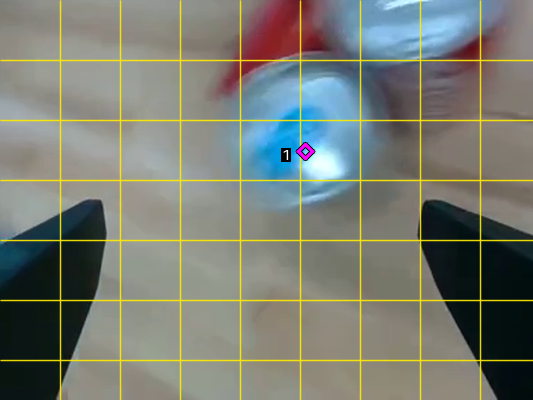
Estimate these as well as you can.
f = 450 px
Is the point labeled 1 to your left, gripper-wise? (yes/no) No
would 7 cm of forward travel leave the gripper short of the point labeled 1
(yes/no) No
